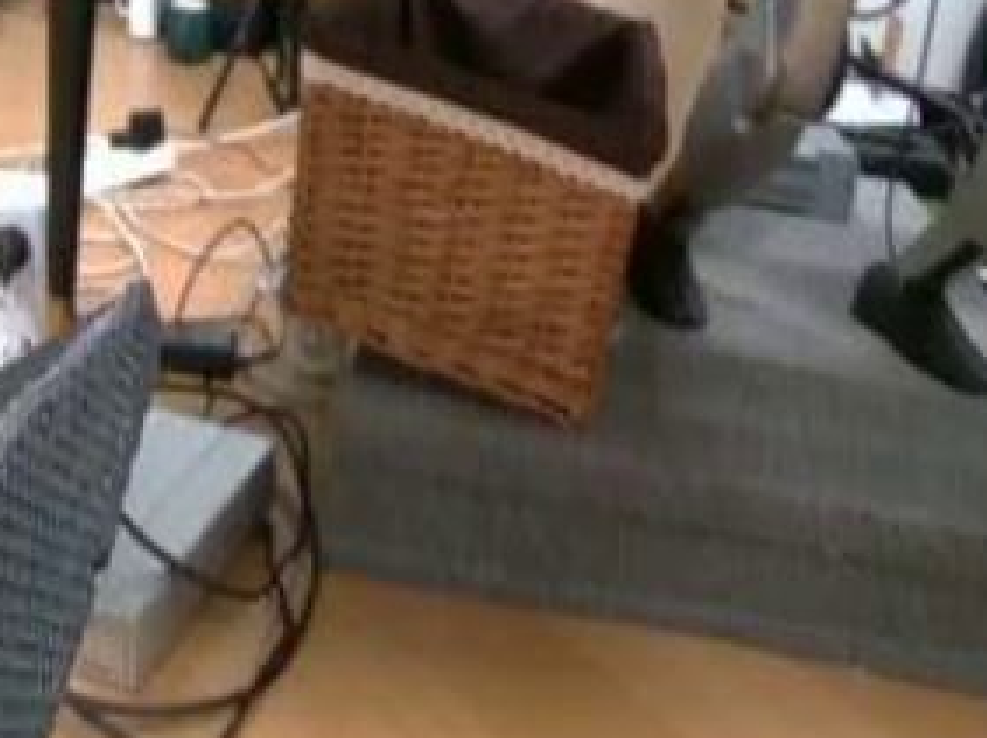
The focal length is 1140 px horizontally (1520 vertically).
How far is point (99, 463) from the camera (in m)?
0.10
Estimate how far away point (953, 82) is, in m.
2.48
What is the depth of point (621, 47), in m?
1.32
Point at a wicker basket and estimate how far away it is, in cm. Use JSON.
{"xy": [460, 246], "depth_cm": 99.2}
